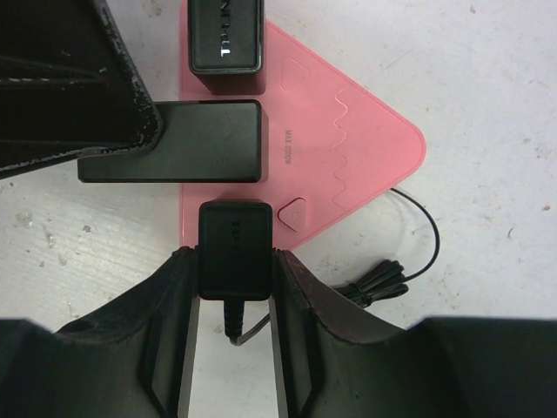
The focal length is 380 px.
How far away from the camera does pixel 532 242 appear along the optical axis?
0.257 metres

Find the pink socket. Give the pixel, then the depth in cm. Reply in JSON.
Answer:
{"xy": [345, 147], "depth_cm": 17.8}

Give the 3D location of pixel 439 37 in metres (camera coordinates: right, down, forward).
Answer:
(0.094, -0.100, 0.229)

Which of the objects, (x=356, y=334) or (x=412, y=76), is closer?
(x=356, y=334)

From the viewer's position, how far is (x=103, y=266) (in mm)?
202

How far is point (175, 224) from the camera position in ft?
0.680

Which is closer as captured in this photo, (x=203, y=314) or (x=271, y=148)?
(x=271, y=148)

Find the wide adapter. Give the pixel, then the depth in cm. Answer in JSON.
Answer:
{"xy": [180, 152], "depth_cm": 13.3}

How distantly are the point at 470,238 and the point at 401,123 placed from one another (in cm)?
11.0

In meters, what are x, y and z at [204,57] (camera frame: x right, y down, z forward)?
(-0.025, -0.051, 0.125)

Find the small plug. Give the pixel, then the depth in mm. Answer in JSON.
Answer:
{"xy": [233, 234], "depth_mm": 130}

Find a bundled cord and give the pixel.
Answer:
(375,280)

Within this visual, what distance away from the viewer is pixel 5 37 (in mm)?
74

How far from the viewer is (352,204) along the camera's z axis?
0.180 m

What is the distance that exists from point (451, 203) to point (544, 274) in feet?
0.275

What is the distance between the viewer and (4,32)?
0.073 meters

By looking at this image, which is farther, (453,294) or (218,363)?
(453,294)

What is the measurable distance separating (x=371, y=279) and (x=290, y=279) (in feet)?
0.446

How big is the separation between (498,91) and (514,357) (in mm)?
251

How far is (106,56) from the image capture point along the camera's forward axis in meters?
0.095

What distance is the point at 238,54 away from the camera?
4.96 inches
